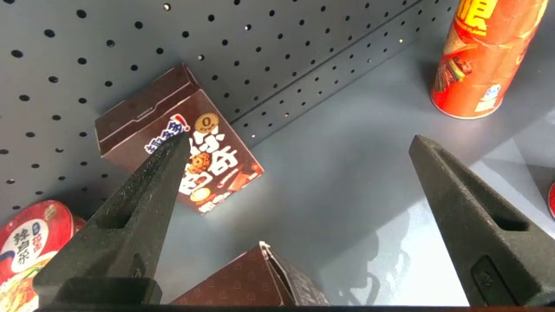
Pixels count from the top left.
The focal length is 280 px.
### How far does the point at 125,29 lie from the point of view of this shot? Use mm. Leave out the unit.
214

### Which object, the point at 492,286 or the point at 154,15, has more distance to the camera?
point at 154,15

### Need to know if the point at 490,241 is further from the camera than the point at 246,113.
Nope.

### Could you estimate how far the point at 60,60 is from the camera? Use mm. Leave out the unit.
206

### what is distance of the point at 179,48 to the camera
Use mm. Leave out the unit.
244

